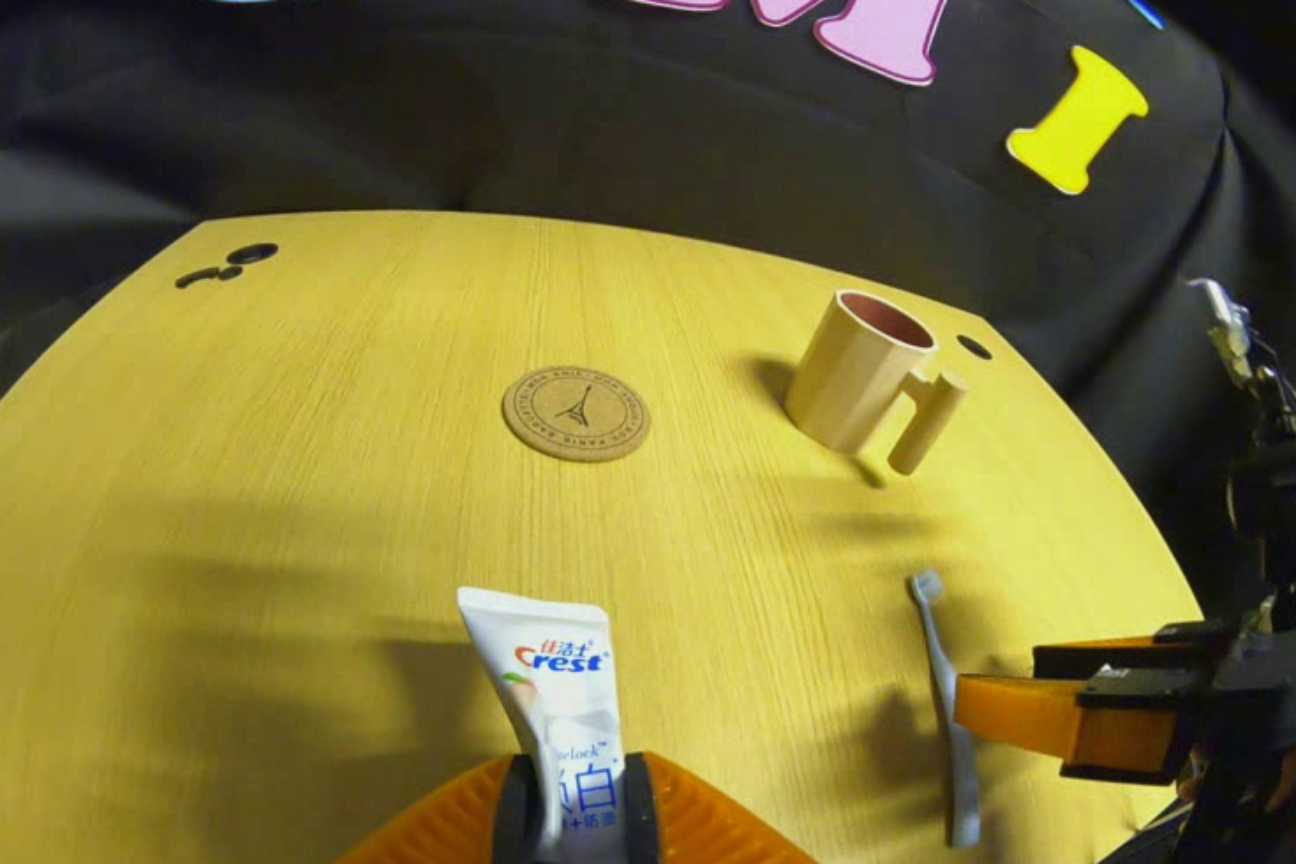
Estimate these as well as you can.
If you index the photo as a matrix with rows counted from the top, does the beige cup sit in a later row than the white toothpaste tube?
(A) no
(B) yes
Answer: (A) no
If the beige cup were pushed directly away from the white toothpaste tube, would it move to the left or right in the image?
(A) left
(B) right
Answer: (B) right
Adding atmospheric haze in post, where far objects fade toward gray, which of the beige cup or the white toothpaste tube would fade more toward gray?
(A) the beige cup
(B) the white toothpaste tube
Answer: (A) the beige cup
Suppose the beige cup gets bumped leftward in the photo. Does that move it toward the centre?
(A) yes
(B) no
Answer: (A) yes
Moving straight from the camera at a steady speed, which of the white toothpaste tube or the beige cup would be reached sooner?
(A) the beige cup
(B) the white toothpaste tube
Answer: (B) the white toothpaste tube
